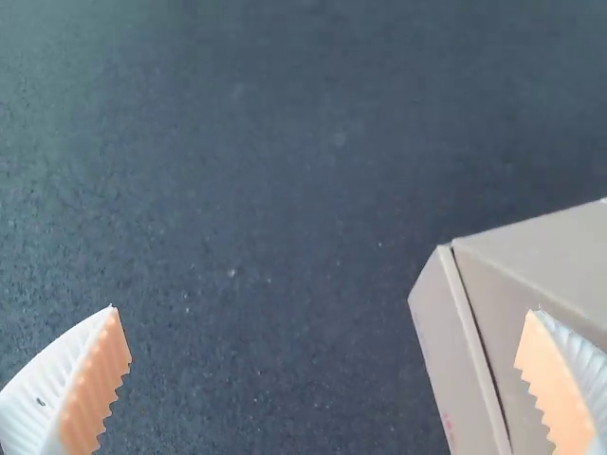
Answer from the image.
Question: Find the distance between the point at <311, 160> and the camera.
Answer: Roughly 357 millimetres.

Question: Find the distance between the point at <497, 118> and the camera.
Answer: Roughly 381 millimetres.

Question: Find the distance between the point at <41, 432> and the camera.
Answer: Roughly 79 millimetres.

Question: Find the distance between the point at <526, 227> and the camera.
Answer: Roughly 245 millimetres.

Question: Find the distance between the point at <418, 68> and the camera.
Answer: Roughly 395 millimetres.

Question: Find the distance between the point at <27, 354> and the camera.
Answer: Roughly 294 millimetres.

